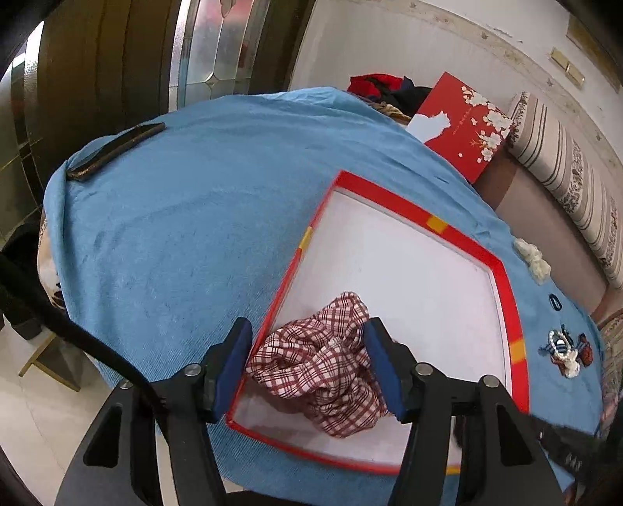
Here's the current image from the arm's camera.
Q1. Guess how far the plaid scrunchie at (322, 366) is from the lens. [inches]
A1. 3.9

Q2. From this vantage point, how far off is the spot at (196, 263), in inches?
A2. 6.4

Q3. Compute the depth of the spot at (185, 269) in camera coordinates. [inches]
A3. 6.2

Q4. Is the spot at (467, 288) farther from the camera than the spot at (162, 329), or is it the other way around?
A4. spot at (467, 288)

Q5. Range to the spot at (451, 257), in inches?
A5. 10.3

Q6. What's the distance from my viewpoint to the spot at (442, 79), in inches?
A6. 16.6

